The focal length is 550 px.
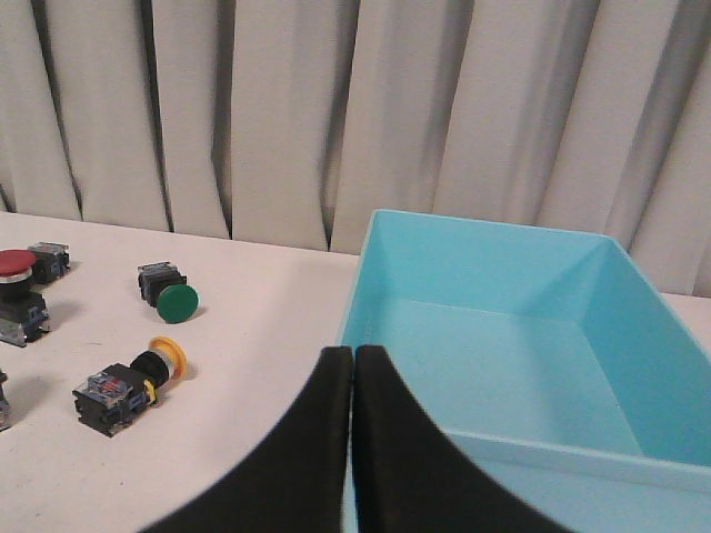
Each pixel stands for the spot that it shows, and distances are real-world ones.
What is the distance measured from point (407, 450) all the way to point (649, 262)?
0.669 m

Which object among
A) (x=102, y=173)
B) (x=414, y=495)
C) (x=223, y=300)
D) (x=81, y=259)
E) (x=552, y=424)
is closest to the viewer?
(x=414, y=495)

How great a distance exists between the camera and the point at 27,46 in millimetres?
607

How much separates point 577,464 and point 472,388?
193 millimetres

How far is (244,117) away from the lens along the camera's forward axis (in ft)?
2.006

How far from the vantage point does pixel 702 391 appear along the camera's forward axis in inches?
13.77

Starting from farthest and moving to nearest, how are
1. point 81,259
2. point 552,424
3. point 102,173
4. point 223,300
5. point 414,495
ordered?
point 102,173
point 81,259
point 223,300
point 552,424
point 414,495

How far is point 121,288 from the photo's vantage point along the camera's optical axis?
1.882ft

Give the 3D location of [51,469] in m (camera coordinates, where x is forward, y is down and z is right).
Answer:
(0.357, 0.139, -0.194)

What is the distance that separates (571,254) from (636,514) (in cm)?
30.2

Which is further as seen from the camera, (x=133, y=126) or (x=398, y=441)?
(x=133, y=126)

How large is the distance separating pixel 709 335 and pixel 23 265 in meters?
0.674

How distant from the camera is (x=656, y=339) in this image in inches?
16.41

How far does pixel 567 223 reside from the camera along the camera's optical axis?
2.065 ft

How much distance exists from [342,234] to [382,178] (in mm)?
94

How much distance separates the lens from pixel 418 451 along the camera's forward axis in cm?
7.5

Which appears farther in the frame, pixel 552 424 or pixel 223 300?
pixel 223 300

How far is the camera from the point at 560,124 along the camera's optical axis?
1.986 feet

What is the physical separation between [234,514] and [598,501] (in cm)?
28.3

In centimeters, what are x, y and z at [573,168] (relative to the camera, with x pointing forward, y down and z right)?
(60.1, -9.3, 24.2)

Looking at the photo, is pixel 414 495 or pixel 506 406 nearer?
pixel 414 495

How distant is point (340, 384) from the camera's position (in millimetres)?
94

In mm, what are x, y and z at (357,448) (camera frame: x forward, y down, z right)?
(94, 33, 1)
